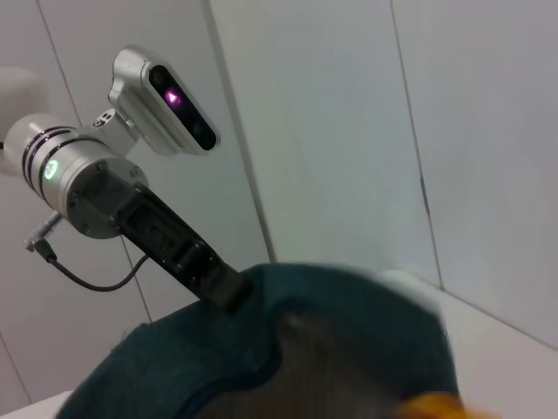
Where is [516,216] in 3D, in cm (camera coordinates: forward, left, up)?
(46.5, -20.2, -0.5)

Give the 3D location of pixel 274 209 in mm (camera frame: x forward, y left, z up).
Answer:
(1064, 21, 3)

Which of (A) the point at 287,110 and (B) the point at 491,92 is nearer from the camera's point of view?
(B) the point at 491,92

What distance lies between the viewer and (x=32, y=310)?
1236 millimetres

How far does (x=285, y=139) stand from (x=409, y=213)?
33.3 centimetres

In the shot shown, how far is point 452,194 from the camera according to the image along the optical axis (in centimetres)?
53.1

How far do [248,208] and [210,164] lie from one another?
0.135 meters

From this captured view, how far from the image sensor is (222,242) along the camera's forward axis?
4.137ft

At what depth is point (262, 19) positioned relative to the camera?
2.667 feet

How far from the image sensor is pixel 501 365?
1.661 feet

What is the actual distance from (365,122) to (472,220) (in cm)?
18.0

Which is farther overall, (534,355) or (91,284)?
(91,284)

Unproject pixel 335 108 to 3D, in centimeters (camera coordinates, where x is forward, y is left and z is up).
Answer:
(68.6, -6.5, 13.3)

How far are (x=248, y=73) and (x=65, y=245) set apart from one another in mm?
607

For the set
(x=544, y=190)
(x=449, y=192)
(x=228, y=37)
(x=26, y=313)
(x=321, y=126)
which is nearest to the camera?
(x=544, y=190)

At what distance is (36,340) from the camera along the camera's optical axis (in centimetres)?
125.5

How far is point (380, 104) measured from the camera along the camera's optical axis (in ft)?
1.929

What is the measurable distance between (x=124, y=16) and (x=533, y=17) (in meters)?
0.982

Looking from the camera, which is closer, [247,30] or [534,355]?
[534,355]

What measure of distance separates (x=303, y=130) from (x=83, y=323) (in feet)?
2.588

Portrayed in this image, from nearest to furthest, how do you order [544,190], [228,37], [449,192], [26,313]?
[544,190] < [449,192] < [228,37] < [26,313]

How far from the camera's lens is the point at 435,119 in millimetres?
509

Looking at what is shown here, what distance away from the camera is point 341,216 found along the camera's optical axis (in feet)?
2.566
